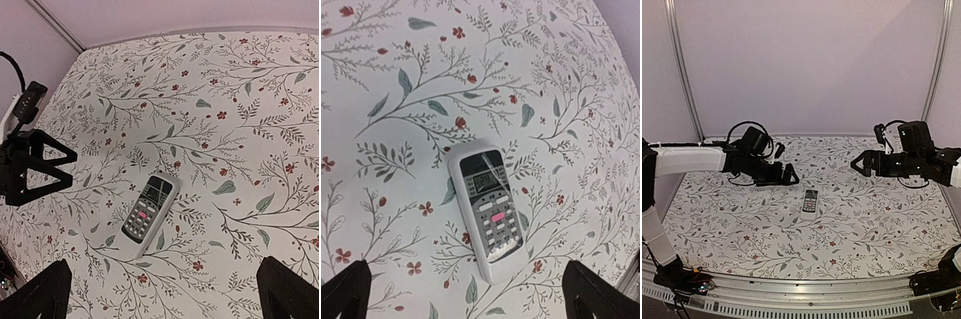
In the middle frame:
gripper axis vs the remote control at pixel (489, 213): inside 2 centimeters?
no
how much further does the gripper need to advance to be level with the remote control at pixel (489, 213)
Roughly 0.104 meters.
